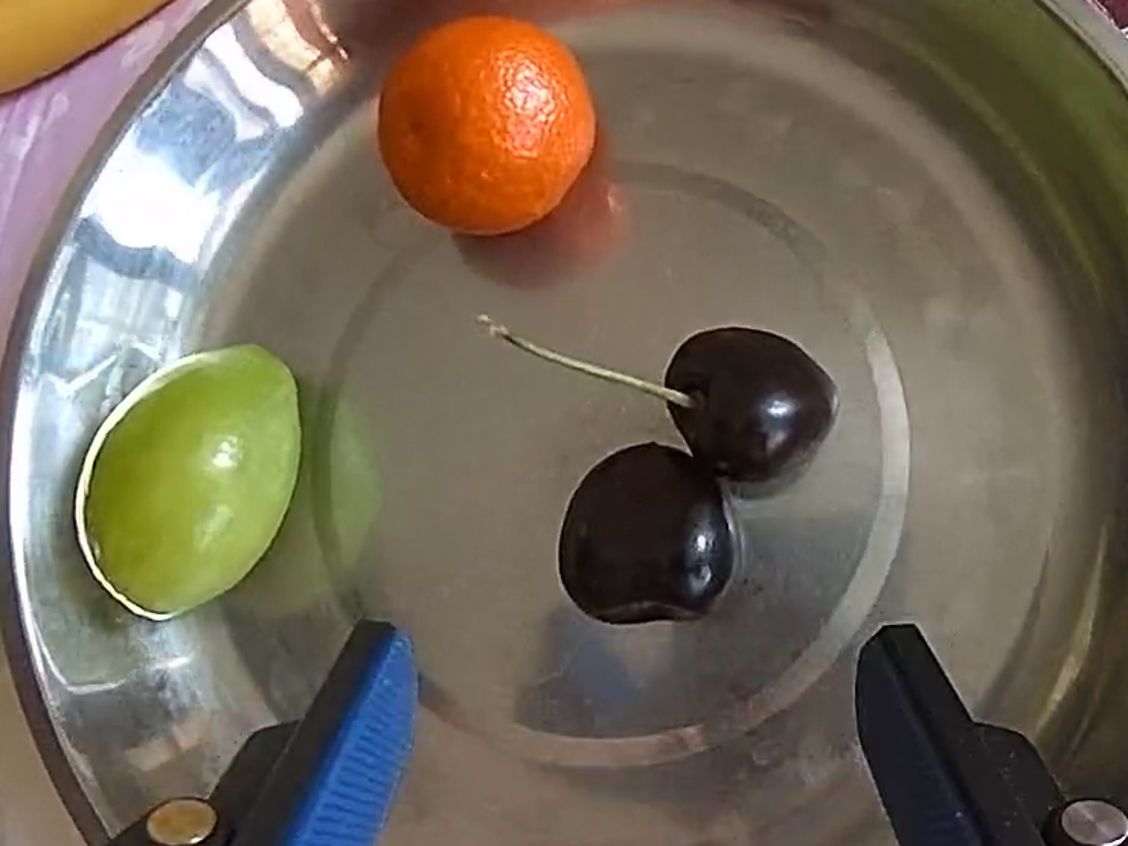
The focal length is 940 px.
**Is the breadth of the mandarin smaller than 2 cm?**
no

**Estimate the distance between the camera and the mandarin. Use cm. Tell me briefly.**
Somewhere near 15.1 cm.

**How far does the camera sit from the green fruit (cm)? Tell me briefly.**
Somewhere near 15.0 cm.

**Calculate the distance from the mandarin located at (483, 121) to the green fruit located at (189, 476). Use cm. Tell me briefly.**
Roughly 8.0 cm.

